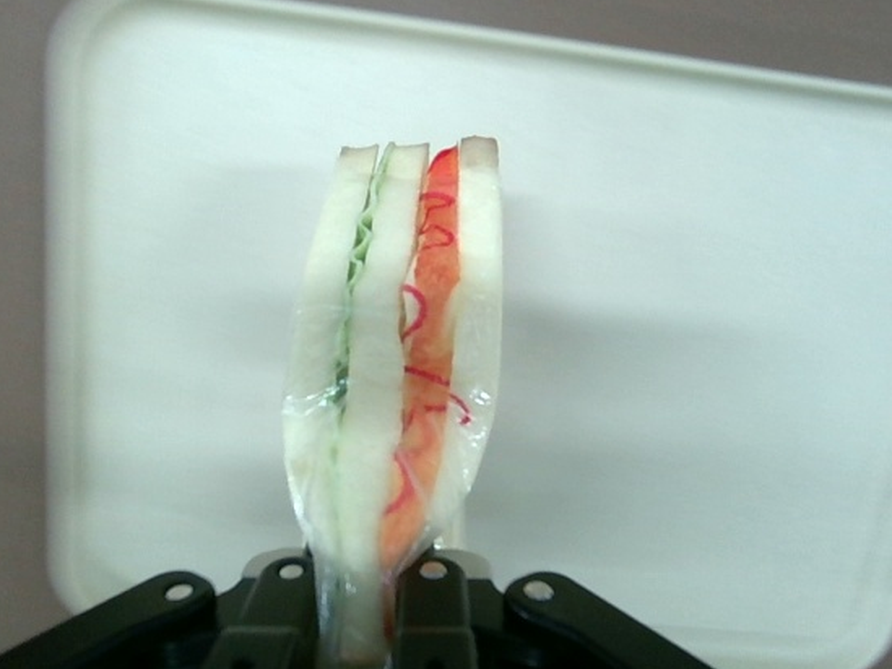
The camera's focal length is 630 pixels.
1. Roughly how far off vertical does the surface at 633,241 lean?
89 deg
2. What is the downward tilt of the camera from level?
76 deg
